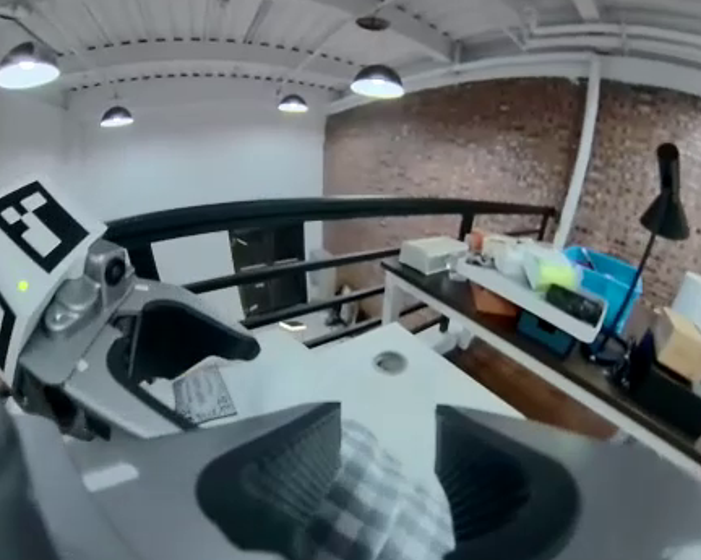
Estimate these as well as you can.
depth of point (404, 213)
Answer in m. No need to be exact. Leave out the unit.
1.0
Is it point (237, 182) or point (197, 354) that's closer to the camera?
point (197, 354)
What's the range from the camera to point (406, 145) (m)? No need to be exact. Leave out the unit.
3.6
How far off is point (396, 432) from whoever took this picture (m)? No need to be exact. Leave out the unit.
0.3
